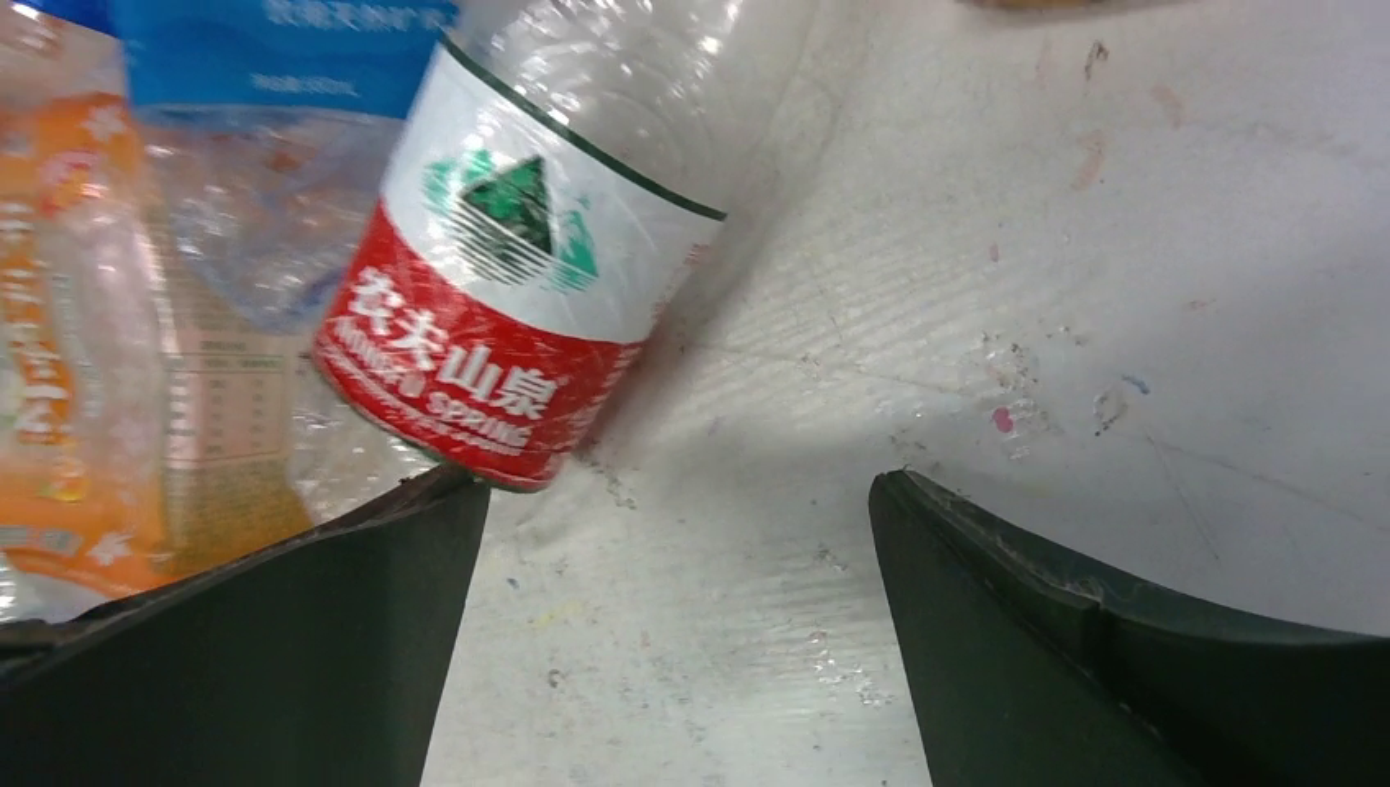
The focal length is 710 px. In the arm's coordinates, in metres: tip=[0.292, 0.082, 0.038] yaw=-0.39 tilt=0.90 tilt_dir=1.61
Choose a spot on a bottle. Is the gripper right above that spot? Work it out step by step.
Bottle: at (451, 340)
Spot straight below the gripper: (747, 453)
Offset right in the image ≈ -0.045 m
Offset up in the image ≈ 0.029 m
Image right, in the arm's axes = (cos(yaw), sin(yaw)) = (cos(-0.39), sin(-0.39)) = (0.925, -0.380)
Image up, in the arm's axes = (-sin(yaw), cos(yaw)) = (0.380, 0.925)
Move = offset right * image right + offset up * image up = -0.045 * (0.925, -0.380) + 0.029 * (0.380, 0.925) = (-0.031, 0.044) m
Target = tip + move = (0.292, 0.082) + (-0.031, 0.044) = (0.261, 0.126) m
Length of the move = sqrt((-0.031)^2 + 0.044^2) = 0.054 m
Lined up (within 0.02 m)? 0.054 >= 0.02, so no
